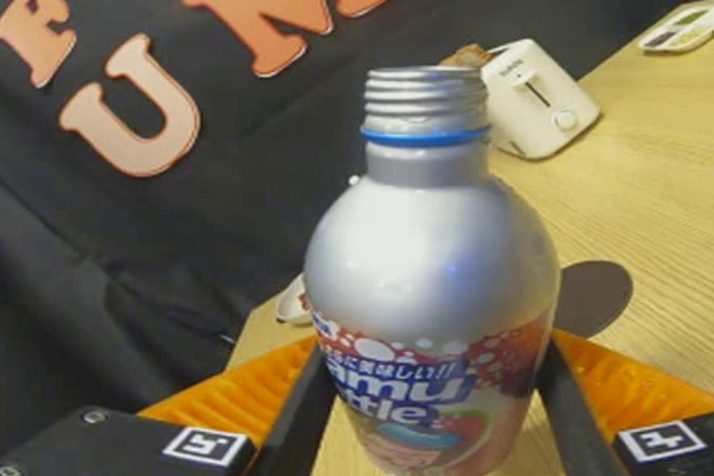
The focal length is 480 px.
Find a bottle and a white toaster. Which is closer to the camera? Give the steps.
Bottle: pixel (430, 263), depth ~ 9.6 cm
White toaster: pixel (543, 108), depth ~ 52.9 cm
Comparison: 9.6 < 52.9
Closer: bottle
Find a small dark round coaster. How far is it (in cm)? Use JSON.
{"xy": [595, 281], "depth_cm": 29.7}
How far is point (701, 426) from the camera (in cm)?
6.8
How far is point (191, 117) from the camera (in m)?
0.756
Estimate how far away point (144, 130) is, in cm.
75.4
